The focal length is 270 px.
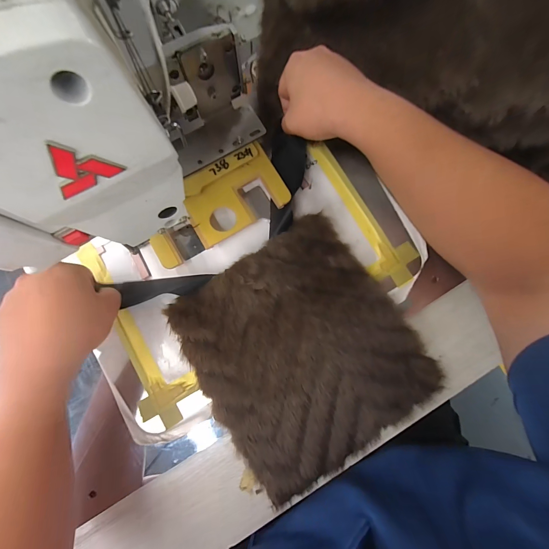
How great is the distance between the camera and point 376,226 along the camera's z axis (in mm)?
356

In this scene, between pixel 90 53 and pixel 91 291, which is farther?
pixel 91 291

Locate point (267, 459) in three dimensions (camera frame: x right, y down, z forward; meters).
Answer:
(-0.007, 0.211, 0.305)

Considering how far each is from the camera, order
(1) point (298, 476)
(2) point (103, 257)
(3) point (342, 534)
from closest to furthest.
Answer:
1. (3) point (342, 534)
2. (1) point (298, 476)
3. (2) point (103, 257)

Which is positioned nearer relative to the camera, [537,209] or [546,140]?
[537,209]

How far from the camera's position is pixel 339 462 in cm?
31.6

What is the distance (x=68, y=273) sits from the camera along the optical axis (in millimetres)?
260

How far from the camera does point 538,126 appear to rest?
0.296 m

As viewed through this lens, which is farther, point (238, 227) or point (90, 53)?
point (238, 227)

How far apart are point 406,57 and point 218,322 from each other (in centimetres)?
37.2

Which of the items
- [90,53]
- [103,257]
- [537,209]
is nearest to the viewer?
[90,53]

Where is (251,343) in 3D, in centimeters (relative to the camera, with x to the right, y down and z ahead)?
(-2.7, 8.1, 31.7)

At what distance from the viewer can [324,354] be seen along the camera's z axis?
31.8 cm

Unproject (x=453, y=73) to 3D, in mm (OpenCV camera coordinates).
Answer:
(189, -213, 283)

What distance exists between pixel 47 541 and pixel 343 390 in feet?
0.994

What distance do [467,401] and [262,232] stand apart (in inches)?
18.00

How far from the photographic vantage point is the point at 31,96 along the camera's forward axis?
4.32 inches

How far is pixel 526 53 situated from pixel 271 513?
56.3 cm

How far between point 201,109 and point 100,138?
237 mm

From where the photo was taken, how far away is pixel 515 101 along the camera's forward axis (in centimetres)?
28.1

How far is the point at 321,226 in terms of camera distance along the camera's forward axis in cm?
34.0

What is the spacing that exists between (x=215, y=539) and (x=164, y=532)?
0.200ft

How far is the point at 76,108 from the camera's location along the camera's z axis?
121mm
